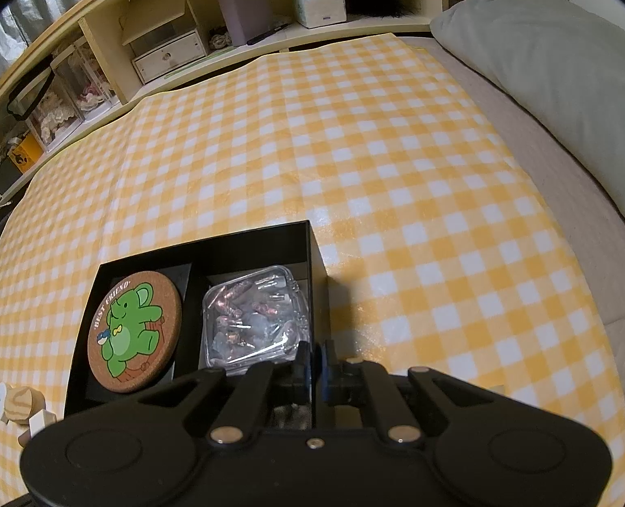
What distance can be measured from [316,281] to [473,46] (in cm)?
45.1

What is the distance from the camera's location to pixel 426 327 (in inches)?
7.91

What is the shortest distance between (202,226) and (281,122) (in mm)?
168

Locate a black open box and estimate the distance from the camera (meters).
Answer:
[312, 251], 0.165 meters

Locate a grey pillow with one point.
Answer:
(536, 52)

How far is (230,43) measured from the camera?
0.547 m

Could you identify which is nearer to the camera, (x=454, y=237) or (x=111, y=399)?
(x=111, y=399)

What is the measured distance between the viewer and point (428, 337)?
0.646ft

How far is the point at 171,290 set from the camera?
197mm

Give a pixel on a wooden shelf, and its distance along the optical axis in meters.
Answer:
(157, 44), 0.511 meters

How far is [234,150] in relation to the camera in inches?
13.92

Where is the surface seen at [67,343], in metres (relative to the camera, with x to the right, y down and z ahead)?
(-0.294, 0.100, 0.260)

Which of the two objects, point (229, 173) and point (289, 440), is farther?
point (229, 173)

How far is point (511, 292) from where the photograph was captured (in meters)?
0.199

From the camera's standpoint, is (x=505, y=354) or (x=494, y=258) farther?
(x=494, y=258)

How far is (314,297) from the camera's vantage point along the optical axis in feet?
0.522

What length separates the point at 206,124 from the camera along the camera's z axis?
40.4 cm

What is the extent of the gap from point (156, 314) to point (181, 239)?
12.9cm

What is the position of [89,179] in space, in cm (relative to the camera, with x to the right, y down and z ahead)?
(-39.2, -13.8, 41.6)

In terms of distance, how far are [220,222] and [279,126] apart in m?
0.150

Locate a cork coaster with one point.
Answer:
[135, 330]
